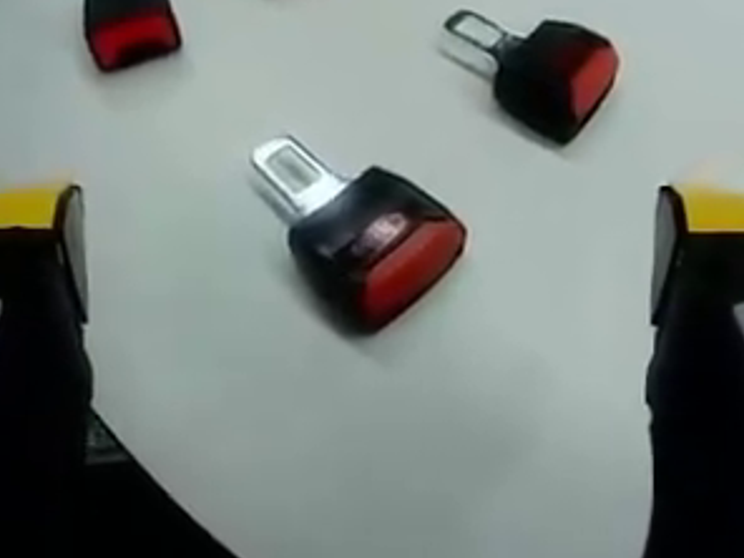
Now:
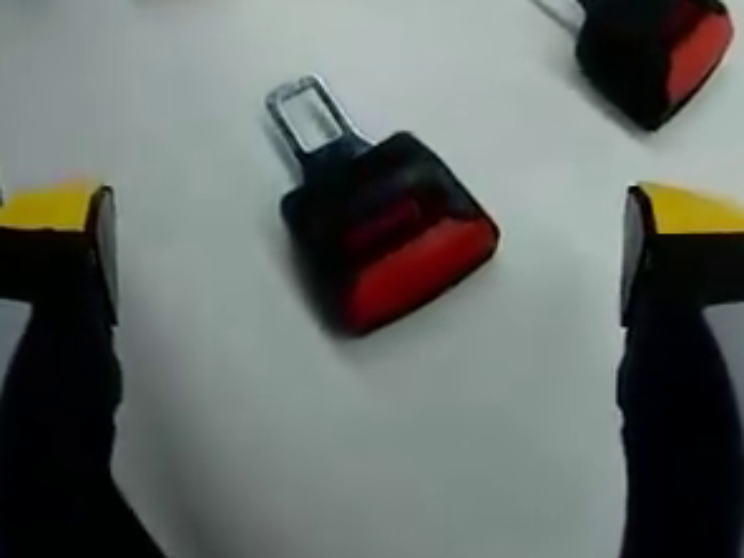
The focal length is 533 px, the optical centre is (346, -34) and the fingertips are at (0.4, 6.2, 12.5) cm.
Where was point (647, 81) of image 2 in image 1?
[555, 107]
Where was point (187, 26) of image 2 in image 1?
[159, 108]
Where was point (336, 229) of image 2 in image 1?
[340, 248]
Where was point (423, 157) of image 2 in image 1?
[394, 182]
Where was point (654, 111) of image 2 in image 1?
[565, 129]
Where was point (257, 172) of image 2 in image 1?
[252, 219]
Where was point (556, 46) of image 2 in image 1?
[476, 91]
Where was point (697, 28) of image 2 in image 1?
[589, 61]
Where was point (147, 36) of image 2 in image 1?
[123, 120]
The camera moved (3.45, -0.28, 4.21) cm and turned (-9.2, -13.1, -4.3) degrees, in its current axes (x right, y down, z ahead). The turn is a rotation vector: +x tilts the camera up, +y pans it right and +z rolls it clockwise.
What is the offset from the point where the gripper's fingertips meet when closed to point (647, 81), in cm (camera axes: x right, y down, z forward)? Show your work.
Match in image 1: (555, 107)
Lens distortion: too large to triangulate
Depth by eye ≈ 15.7 cm
Right of the camera ≈ 10.2 cm
Down from the camera ≈ 3.9 cm
From the fingertips = (right, down, depth) - fingertips = (10.2, 3.9, 15.7) - (0.4, 6.2, 12.5) = (9.8, -2.3, 3.2) cm
Between the fingers? no
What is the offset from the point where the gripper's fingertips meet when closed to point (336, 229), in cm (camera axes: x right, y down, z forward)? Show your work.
Match in image 1: (340, 248)
Lens distortion: significant, but it mostly cancels in the depth
Without the rotation = (340, 248) rotated by (9.2, 13.1, 4.3) degrees = (443, 153)
Parallax in x = 443 - 336 = 107 px
Pixels from centre = 443 - 346 = 97 px
Depth = (focal length × move right - pixels from centre × move ahead) / parallax = (533 × 3.45 - 97 × 4.21) / 107 = (1838.85 - 408.37) / 107 = 1430.48 / 107 = 13.4 cm
Right of the camera ≈ -0.3 cm
Down from the camera ≈ 7.3 cm
From the fingertips = (right, down, depth) - fingertips = (-0.3, 7.3, 13.4) - (0.4, 6.2, 12.5) = (-0.7, 1.1, 0.9) cm
Between the fingers? maybe
